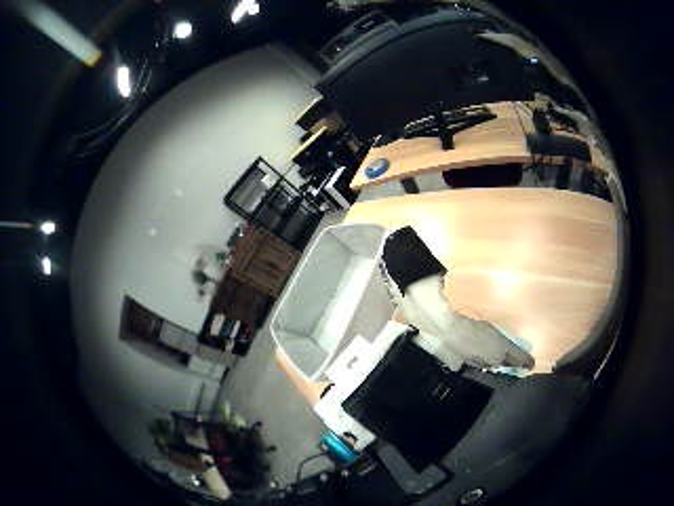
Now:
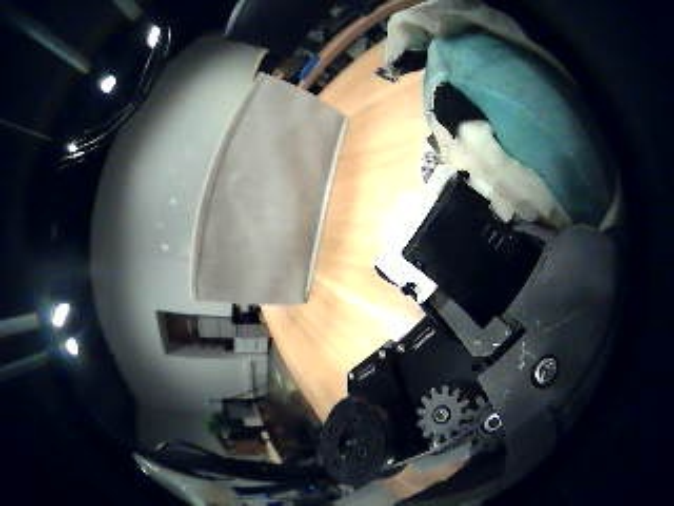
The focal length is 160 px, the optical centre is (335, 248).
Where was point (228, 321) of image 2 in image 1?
[193, 337]
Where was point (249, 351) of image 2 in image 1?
[203, 372]
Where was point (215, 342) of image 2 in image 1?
[172, 351]
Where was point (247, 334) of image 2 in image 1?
[207, 356]
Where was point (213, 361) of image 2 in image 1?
[165, 368]
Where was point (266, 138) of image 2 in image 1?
[383, 287]
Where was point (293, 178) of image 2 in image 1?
[385, 311]
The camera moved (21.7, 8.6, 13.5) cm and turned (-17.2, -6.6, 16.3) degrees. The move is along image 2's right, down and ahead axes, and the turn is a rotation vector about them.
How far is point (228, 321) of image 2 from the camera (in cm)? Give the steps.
Match in image 1: (193, 337)
Lens distortion: too large to triangulate
Depth by eye ≈ 225.5 cm
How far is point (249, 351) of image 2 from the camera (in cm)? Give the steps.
Match in image 1: (203, 372)
Lens distortion: too large to triangulate
Depth by eye ≈ 262.5 cm
